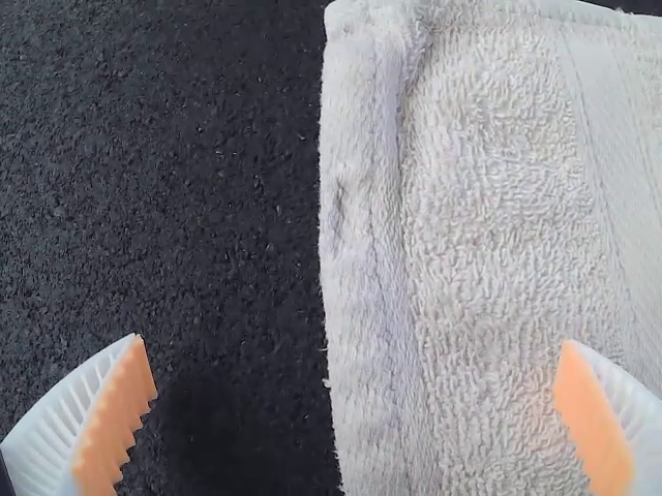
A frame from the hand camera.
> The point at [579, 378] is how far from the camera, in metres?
0.103
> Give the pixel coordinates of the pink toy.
Pink toy not visible.
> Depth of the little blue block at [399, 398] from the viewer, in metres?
Not visible.
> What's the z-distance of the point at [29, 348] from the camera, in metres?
0.117
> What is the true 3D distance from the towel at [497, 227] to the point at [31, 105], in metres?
0.135
